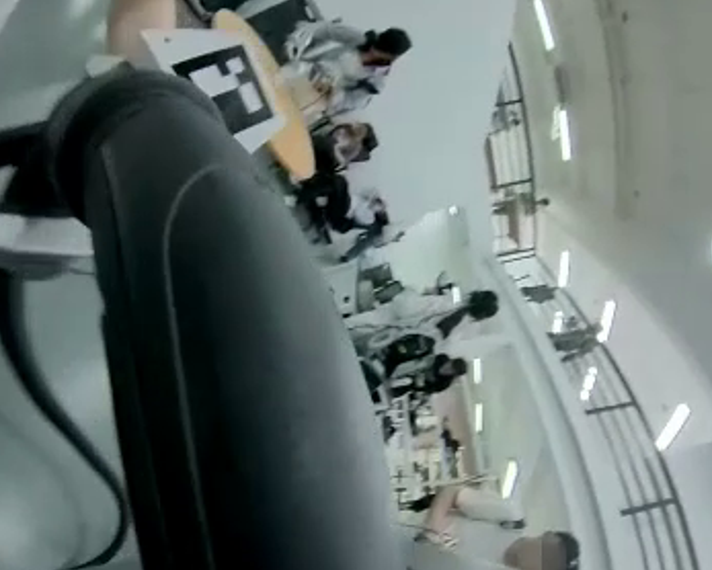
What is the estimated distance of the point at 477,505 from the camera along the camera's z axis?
1.047 metres

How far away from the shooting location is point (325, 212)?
4389 millimetres

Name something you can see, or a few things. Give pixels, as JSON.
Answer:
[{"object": "hose", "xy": [25, 353]}]

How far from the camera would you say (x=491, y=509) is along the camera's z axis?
3.361ft

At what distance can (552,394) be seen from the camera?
352.2cm

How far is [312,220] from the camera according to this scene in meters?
4.492

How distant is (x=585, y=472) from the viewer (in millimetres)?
2567
